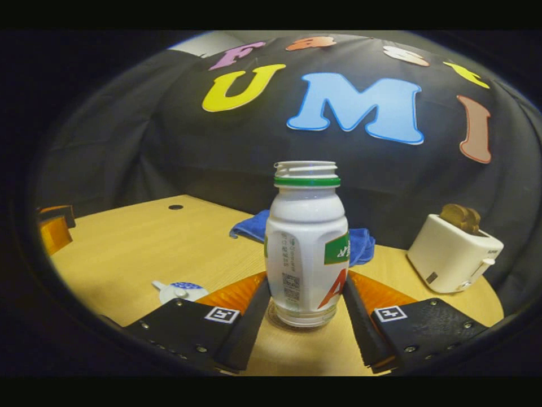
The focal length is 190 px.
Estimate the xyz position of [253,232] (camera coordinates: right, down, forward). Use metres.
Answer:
(-0.038, 0.069, 0.375)

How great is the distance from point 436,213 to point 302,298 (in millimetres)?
467

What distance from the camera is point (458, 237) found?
0.174 m

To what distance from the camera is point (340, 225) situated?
95mm

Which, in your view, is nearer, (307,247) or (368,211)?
(307,247)

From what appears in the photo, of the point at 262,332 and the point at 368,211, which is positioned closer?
the point at 262,332

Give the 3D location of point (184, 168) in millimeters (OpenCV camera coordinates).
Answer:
(-305, -134, 563)

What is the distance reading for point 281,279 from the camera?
0.354ft

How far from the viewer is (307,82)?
37.0 centimetres

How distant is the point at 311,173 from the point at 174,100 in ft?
2.240

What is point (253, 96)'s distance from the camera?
0.451m

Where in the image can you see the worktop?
[169,243]

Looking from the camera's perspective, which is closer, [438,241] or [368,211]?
[438,241]

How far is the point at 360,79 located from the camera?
313mm

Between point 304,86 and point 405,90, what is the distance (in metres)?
0.268

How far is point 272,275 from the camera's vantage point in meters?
0.113

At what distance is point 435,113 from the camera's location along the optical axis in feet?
0.830

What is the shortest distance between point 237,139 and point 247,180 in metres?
0.148
